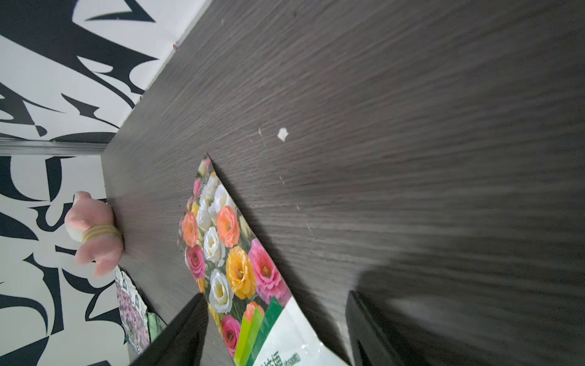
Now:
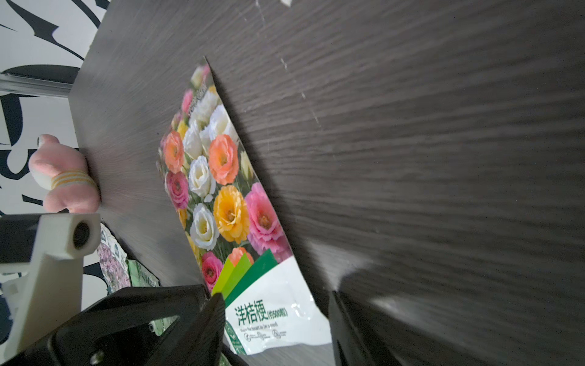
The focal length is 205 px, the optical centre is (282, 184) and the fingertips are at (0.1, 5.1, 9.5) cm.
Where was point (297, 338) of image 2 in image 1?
out of view
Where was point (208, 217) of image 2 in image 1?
[222, 280]
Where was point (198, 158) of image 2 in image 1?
[209, 230]
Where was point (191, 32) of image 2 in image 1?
[209, 137]
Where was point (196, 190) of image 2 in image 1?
[211, 257]
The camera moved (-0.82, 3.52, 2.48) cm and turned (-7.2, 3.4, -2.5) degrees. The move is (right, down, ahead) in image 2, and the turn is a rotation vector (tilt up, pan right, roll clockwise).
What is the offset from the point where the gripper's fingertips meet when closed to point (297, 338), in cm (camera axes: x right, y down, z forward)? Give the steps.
In image 1: out of view, so can't triangulate
Depth ~ 10.7 cm
Right of the camera ~ 0.8 cm
Down from the camera ~ 7.5 cm
Offset = (right, down, depth) - fingertips = (0.8, 7.5, 10.7) - (0.1, 5.1, 9.5) = (0.7, 2.4, 1.2) cm
Is that point where the fingertips would close? no
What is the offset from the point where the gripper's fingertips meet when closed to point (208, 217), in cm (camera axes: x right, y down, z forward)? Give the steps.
In image 1: (222, 280)
Lens distortion: small, but non-square pixels can throw off triangulation
Depth ~ 14.5 cm
Right of the camera ~ -5.2 cm
Down from the camera ~ 2.1 cm
Offset = (right, down, depth) - fingertips = (-5.2, 2.1, 14.5) - (0.1, 5.1, 9.5) = (-5.3, -3.0, 5.0) cm
Is that point where the fingertips would close? no
